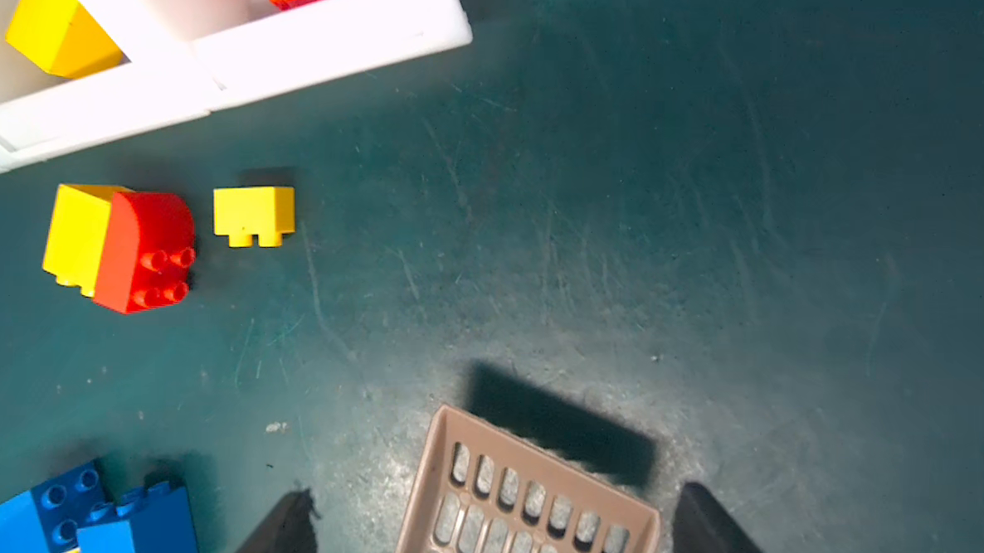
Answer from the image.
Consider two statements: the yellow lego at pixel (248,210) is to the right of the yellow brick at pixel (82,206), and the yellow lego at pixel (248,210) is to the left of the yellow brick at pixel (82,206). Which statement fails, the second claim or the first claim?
the second claim
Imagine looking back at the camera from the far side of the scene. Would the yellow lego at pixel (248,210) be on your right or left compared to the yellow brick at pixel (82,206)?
left
